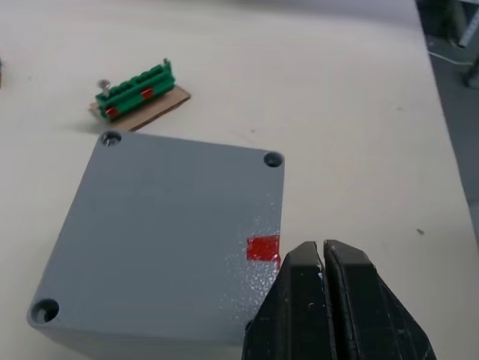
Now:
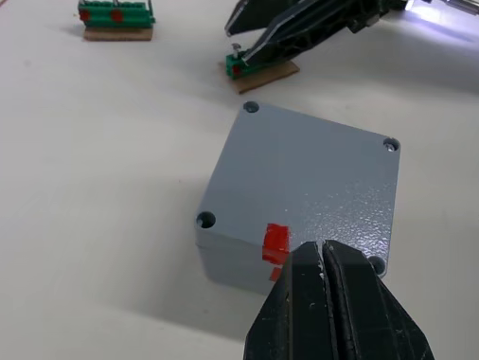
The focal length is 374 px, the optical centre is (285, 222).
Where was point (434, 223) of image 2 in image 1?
[369, 247]
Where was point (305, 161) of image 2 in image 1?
[191, 230]
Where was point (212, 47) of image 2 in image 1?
[82, 89]
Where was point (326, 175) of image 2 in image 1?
[220, 244]
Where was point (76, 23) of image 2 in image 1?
out of view
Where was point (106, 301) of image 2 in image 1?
out of view
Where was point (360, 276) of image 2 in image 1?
on the gripper
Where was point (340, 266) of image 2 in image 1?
on the gripper
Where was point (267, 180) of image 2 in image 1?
[143, 269]
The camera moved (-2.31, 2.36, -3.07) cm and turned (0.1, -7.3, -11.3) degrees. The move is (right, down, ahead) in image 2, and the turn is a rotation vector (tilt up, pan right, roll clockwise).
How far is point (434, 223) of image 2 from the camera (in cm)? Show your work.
In image 1: (369, 247)
Lens distortion: small
Corrected for the turn = (369, 247) rotated by (-0.1, 7.3, 11.3) degrees = (414, 270)
Parallax in y = 270 - 223 = 47 px
Pixels from centre = 270 - 222 = 48 px
Depth = (focal length * move down - pixels from centre * move ahead) / parallax = (374 * 2.36 - 48 * (-3.07)) / 47 = (882.64 - (-147.36)) / 47 = 1030 / 47 = 21.9 cm
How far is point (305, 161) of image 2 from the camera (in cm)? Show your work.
In image 1: (191, 230)
Lens distortion: small
Corrected for the turn = (191, 230) rotated by (-0.1, 7.3, 11.3) degrees = (240, 217)
Parallax in x = 240 - 305 = -65 px
Pixels from centre = 240 - 285 = -45 px
Depth = (focal length * move right - pixels from centre * move ahead) / parallax = (374 * (-2.31) - (-45) * (-3.07)) / (-65) = (-863.94 - 138.15) / (-65) = -1002.09 / (-65) = 15.4 cm
